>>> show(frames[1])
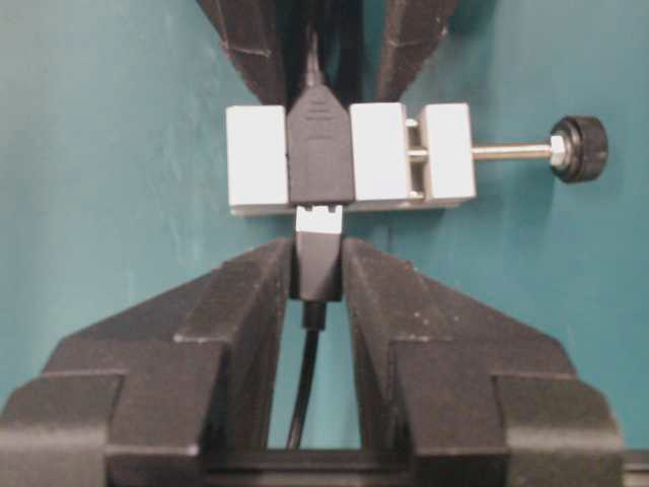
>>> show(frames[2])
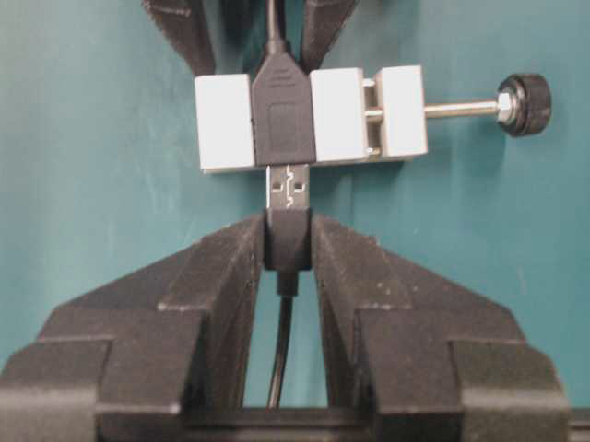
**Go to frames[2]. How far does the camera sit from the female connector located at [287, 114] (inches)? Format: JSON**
{"result_in": 6.6}

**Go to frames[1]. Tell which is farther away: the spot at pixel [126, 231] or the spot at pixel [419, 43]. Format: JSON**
{"result": "spot at pixel [126, 231]"}

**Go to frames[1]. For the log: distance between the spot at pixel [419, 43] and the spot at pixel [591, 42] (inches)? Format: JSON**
{"result_in": 3.0}

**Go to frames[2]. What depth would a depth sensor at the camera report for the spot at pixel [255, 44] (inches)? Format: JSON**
{"result_in": 7.1}

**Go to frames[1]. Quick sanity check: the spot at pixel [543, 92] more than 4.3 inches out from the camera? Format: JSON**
{"result": true}

